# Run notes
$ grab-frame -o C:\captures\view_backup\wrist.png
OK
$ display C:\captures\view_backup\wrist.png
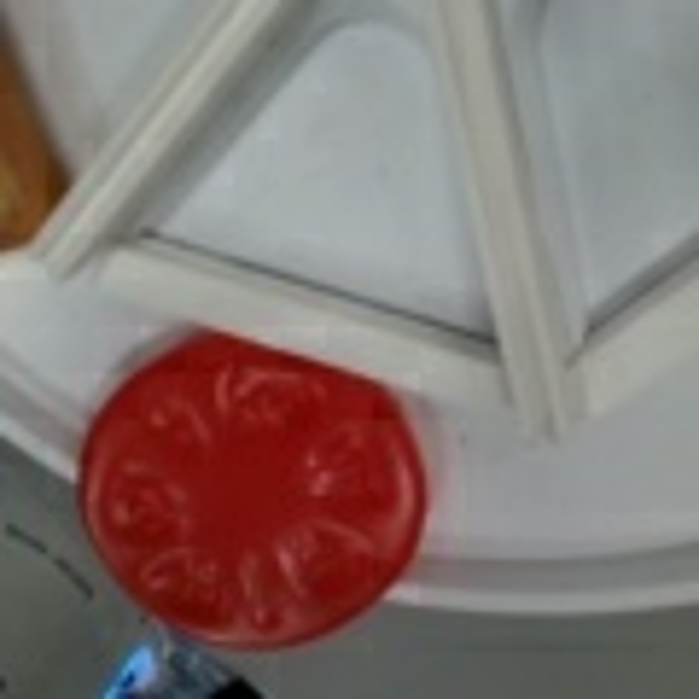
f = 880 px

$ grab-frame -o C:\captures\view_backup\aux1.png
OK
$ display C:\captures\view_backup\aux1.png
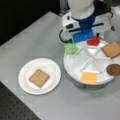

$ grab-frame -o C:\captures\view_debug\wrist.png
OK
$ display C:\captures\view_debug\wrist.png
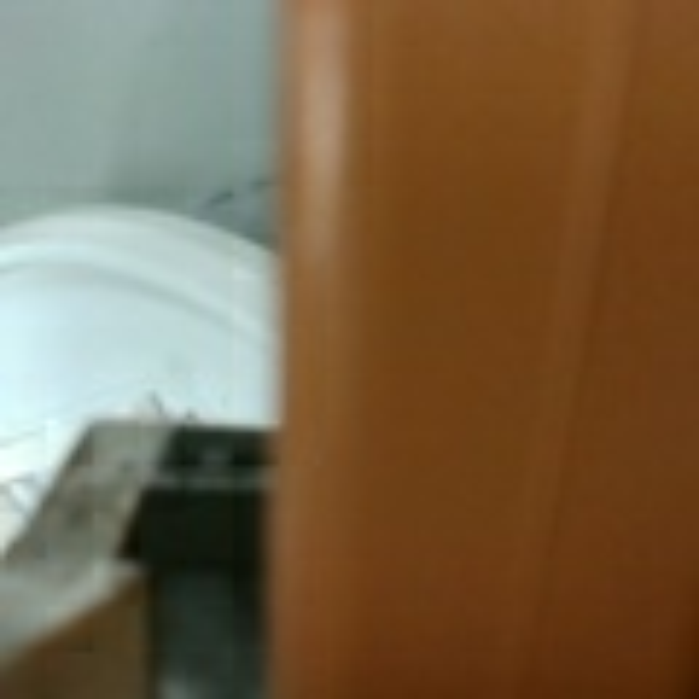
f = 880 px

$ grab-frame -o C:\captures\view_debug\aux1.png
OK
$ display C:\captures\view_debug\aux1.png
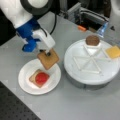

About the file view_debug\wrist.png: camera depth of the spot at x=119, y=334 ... 9.0 in
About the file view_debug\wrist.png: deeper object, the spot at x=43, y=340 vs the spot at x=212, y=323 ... the spot at x=43, y=340
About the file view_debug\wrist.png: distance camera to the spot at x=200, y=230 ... 8.1 in
